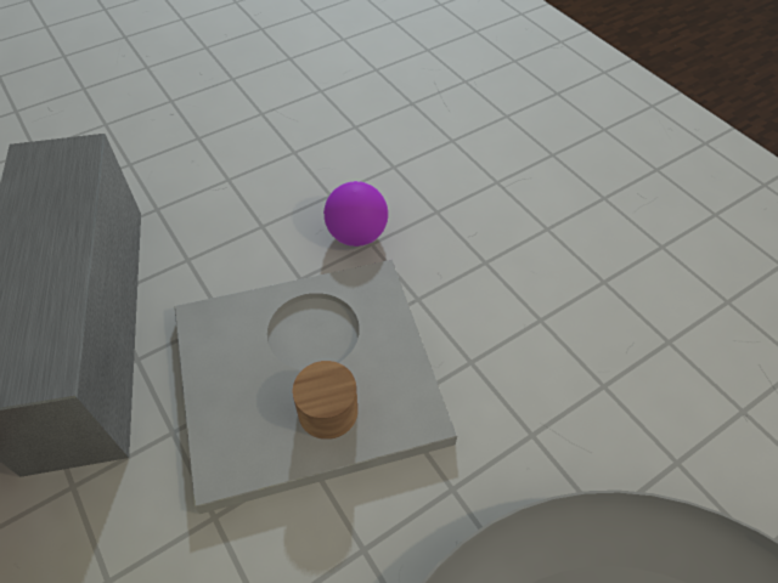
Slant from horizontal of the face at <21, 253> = 0°
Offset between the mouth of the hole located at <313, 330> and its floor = 0.5 cm
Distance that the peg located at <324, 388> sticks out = 2.5 cm
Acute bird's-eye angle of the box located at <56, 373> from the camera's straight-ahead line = 12°
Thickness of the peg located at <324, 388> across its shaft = 3.0 cm
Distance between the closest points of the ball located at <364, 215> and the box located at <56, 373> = 11.6 cm
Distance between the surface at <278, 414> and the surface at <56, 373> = 10.3 cm
